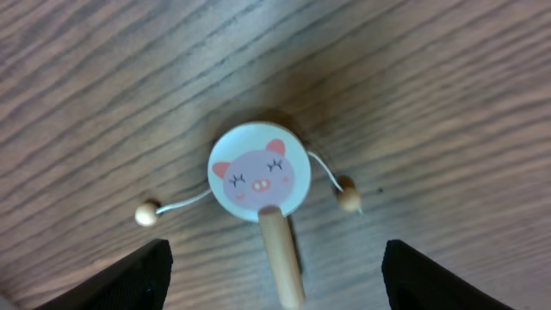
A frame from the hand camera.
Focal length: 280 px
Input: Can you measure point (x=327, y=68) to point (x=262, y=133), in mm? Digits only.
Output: 42
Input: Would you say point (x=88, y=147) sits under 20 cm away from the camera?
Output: Yes.
